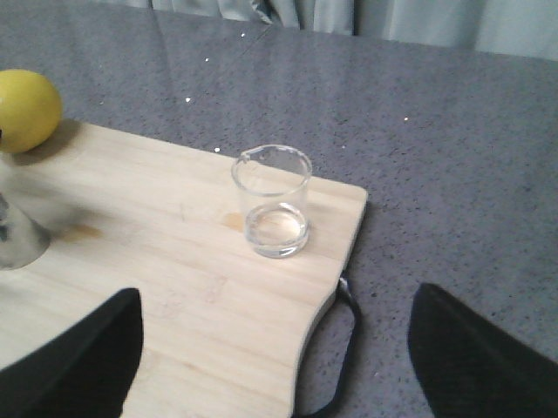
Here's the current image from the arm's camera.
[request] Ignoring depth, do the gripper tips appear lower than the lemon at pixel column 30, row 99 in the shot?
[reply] yes
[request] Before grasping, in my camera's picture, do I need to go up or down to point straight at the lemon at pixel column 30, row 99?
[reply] up
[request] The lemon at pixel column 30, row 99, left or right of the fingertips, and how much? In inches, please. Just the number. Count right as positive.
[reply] -7.7
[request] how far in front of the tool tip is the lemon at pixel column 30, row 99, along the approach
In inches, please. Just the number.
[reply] 9.9
